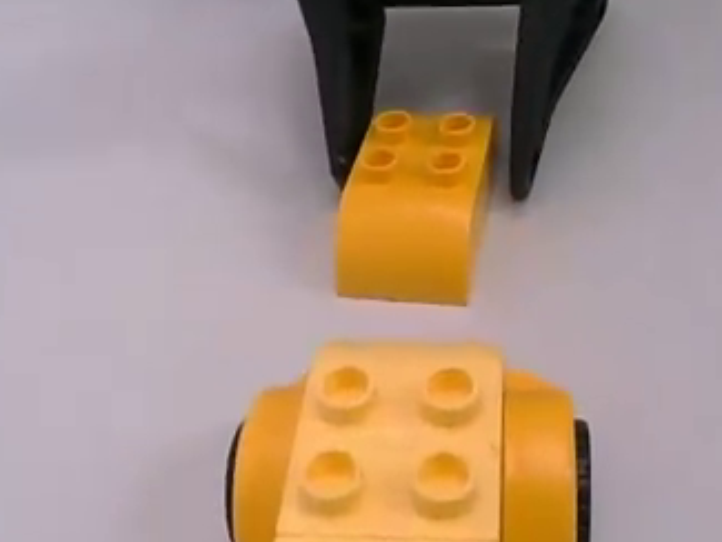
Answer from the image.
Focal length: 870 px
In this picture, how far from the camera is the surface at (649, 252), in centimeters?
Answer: 21
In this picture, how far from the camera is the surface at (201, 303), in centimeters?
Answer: 22
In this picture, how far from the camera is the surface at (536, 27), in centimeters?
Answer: 21
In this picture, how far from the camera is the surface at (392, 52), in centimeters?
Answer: 30
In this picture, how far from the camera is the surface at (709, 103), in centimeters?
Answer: 26
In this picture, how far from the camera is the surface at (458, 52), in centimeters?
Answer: 29
